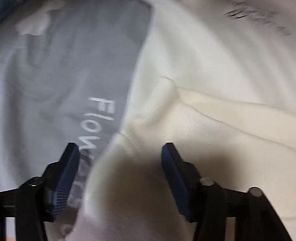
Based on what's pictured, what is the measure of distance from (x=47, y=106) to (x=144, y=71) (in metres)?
0.106

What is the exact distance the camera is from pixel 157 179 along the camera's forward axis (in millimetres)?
115

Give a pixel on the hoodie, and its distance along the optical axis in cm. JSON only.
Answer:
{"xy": [221, 86], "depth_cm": 14.9}

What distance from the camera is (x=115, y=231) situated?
9.3 cm

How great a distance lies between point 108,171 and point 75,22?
9.52 inches

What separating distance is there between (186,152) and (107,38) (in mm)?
173

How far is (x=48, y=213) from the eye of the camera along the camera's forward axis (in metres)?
0.062

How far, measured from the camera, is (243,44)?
7.72 inches

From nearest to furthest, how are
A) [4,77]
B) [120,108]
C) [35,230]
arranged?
[35,230], [120,108], [4,77]

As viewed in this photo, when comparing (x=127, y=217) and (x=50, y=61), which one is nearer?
(x=127, y=217)

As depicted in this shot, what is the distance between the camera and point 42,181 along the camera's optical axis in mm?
73

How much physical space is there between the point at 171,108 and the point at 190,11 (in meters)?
0.131

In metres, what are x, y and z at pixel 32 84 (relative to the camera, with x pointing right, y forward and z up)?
(-0.136, 0.178, 0.040)

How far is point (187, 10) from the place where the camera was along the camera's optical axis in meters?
0.179

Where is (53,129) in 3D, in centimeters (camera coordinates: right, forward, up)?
(-8.8, 15.3, -1.0)

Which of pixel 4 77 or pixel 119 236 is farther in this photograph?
pixel 4 77

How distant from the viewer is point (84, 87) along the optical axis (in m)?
0.175

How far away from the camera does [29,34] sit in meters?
0.231
